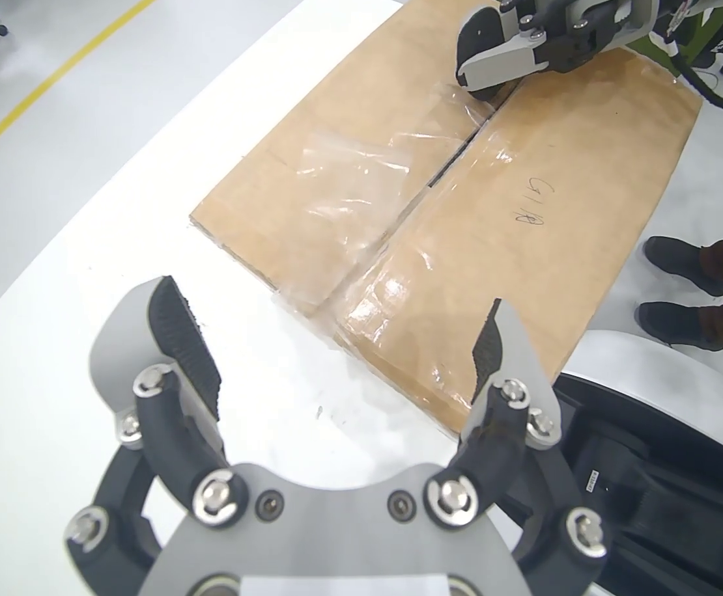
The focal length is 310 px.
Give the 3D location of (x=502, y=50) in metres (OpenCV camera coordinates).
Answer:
(0.091, -0.158, 0.191)

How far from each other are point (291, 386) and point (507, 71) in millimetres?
328

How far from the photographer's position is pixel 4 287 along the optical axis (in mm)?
1052

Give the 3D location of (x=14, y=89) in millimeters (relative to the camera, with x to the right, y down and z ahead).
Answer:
(-1922, -1158, 1383)

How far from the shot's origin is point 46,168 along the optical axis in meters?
1.205

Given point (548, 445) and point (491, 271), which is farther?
point (491, 271)

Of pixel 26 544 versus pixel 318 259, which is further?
pixel 26 544

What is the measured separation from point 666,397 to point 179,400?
788mm

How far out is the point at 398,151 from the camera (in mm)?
208

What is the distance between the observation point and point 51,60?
4.679 ft

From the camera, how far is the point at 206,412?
0.085 m

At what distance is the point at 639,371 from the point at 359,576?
756mm

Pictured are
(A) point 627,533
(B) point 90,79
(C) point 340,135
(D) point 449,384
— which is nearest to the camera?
(D) point 449,384

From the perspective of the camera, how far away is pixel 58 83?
136.0cm

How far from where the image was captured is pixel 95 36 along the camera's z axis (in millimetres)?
1448

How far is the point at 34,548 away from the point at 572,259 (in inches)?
23.16

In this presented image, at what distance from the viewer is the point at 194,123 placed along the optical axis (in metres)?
0.434

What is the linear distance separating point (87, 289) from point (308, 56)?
0.470 meters

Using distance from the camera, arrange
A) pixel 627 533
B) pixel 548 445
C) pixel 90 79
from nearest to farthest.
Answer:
pixel 548 445, pixel 627 533, pixel 90 79

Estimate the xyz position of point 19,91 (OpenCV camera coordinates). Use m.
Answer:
(-1.873, -1.133, 1.375)

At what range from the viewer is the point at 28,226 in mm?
1125

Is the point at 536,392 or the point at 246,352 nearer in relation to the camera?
the point at 536,392

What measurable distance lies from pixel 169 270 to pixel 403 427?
1.101 feet
